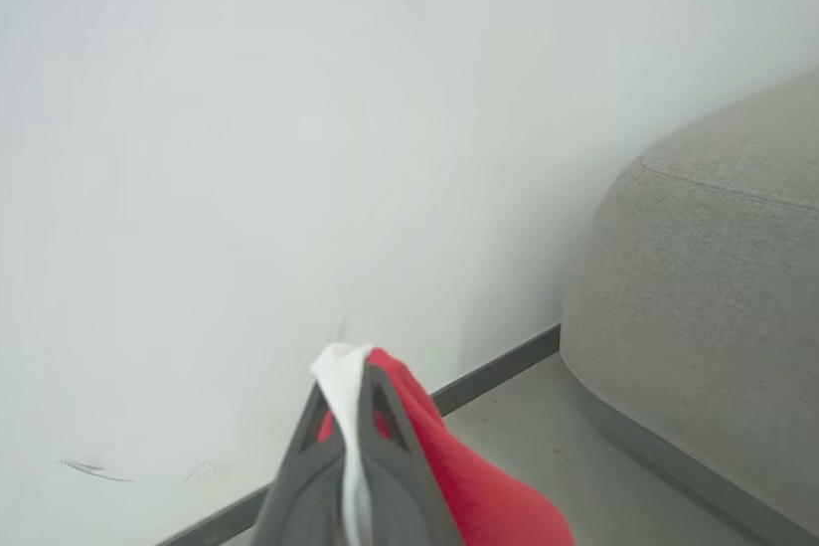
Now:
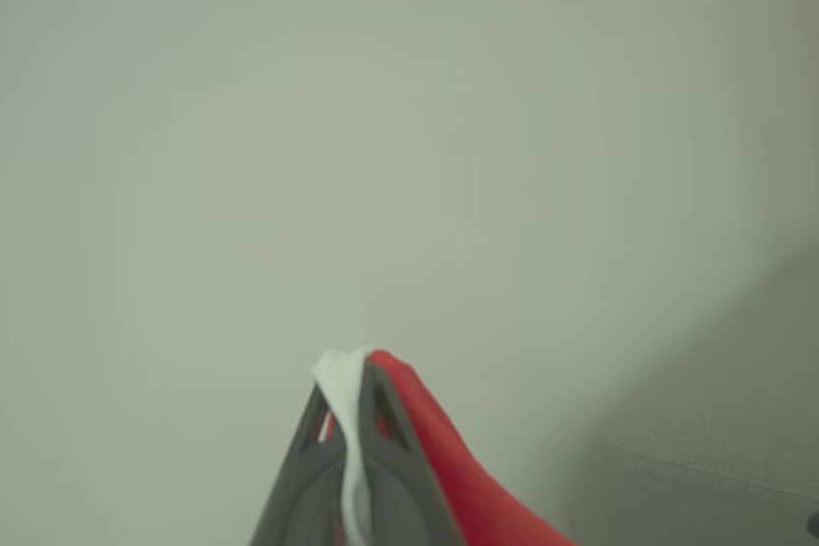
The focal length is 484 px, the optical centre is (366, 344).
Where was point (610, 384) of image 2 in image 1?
[648, 119]
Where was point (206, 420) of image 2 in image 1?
[49, 13]
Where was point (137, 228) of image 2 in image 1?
out of view
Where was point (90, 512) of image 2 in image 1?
out of view
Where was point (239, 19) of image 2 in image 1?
out of view
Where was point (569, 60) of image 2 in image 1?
out of view
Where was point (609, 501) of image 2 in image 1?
[633, 236]
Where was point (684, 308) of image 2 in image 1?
[762, 39]
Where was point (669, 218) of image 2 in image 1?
out of view
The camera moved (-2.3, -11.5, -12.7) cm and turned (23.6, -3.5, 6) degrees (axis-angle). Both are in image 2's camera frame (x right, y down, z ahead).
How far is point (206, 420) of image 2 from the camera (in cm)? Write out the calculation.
In image 1: (49, 13)
Lens distortion: too large to triangulate
Depth ≈ 43.7 cm
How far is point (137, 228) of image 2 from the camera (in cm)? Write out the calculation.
In image 1: out of view, so can't triangulate
Depth ≈ 39.6 cm
